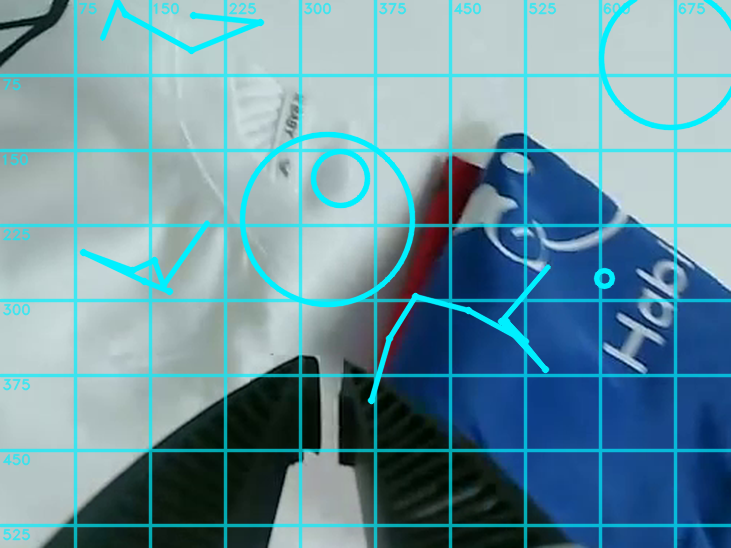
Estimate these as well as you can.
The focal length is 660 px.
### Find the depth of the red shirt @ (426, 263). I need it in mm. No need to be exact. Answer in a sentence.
The red shirt @ (426, 263) has a depth from the camera of 261 millimetres.

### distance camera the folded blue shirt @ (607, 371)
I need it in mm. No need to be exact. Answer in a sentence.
The estimated depth of the folded blue shirt @ (607, 371) from the camera is 255 millimetres.

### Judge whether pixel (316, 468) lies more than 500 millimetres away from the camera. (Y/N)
N

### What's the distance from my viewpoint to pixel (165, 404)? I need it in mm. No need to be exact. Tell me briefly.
Pixel (165, 404) is at a depth of 224 millimetres.

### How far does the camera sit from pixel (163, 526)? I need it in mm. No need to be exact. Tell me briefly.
From the lens, pixel (163, 526) is about 86 millimetres away.

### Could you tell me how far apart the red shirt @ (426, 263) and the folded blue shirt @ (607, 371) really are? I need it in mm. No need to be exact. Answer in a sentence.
As the crow flies, the red shirt @ (426, 263) to the folded blue shirt @ (607, 371) is 81 millimetres.

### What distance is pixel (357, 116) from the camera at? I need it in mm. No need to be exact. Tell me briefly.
The distance from the camera to pixel (357, 116) is 269 millimetres.

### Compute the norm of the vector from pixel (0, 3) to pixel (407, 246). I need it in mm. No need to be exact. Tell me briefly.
Going straight from pixel (0, 3) to pixel (407, 246) covers 167 millimetres.

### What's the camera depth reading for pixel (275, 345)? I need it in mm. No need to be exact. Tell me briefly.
Pixel (275, 345) lies at roughly 243 millimetres from the camera.

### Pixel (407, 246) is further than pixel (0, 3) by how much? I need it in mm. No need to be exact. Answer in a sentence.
The offset in depth of pixel (407, 246) relative to pixel (0, 3) is 53 millimetres.

